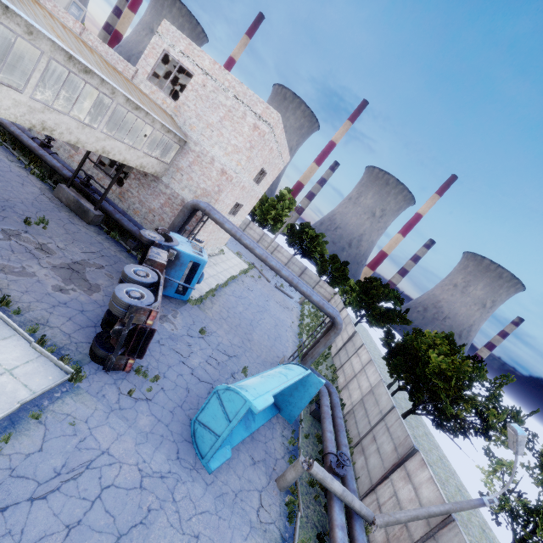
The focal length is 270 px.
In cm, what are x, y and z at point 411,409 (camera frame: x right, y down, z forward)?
(978, 966, 1902)

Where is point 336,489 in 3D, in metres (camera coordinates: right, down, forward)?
(2.33, 7.80, 9.73)

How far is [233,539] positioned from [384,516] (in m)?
5.55

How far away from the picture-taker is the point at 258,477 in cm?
996

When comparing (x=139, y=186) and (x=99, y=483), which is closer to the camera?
(x=99, y=483)

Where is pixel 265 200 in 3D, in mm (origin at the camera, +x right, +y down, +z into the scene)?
(-1164, -12957, 49656)

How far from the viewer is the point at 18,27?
7.73 meters

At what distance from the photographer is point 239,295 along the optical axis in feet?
78.4

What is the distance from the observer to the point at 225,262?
29078 mm

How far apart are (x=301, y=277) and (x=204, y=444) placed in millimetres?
35681

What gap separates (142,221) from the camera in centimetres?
1934

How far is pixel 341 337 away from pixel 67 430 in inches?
982

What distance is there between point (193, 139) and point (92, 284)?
11.4m

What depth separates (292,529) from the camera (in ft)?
30.2

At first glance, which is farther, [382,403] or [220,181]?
[220,181]

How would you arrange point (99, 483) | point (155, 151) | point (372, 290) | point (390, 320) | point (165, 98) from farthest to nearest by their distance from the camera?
point (372, 290), point (390, 320), point (155, 151), point (165, 98), point (99, 483)

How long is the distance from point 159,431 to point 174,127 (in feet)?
53.0

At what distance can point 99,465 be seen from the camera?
7.02 meters

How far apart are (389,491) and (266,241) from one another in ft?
116

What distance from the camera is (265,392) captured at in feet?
30.9

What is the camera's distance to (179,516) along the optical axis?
729 centimetres

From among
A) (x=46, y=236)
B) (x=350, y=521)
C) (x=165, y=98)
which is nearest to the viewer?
(x=350, y=521)

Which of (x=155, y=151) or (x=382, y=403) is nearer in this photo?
(x=382, y=403)
